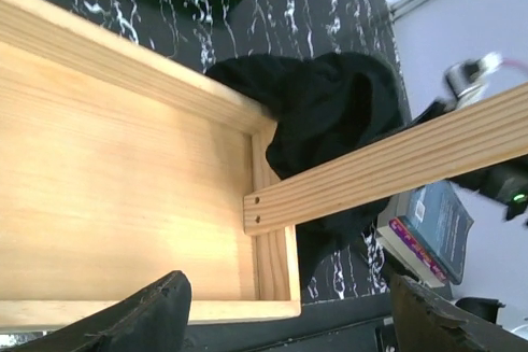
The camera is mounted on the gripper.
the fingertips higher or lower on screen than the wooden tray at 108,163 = lower
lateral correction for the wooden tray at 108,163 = left
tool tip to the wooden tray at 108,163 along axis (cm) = 20.1
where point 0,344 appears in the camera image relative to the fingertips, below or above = below
